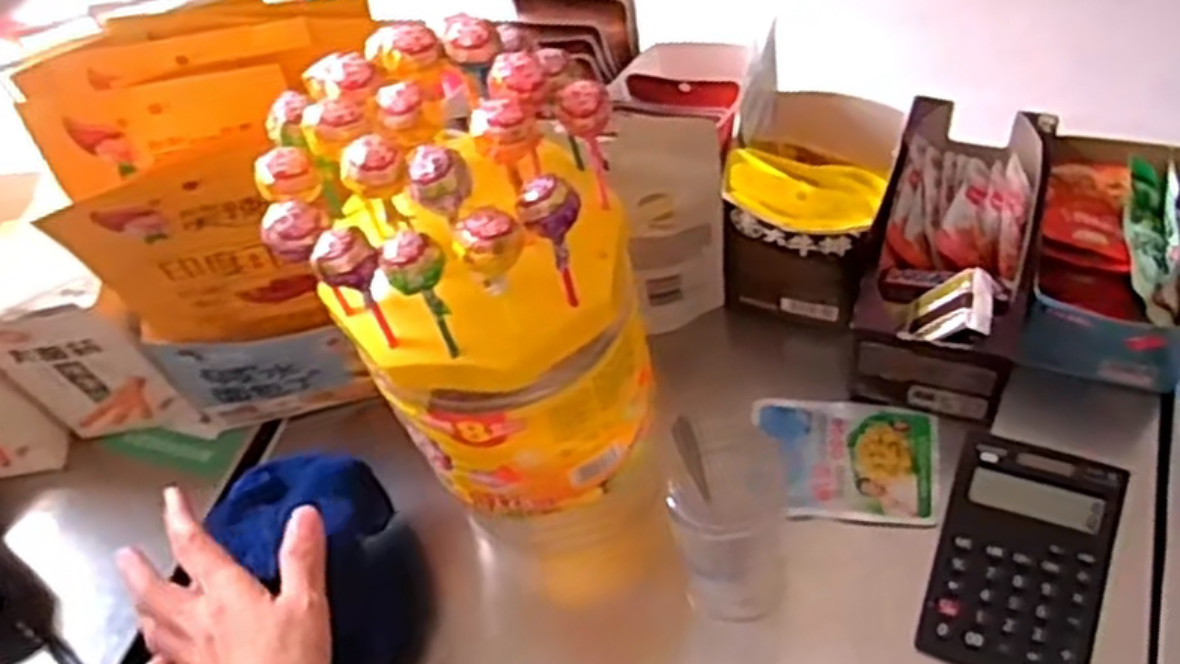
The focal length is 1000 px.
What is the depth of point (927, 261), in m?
0.637
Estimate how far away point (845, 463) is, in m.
0.649
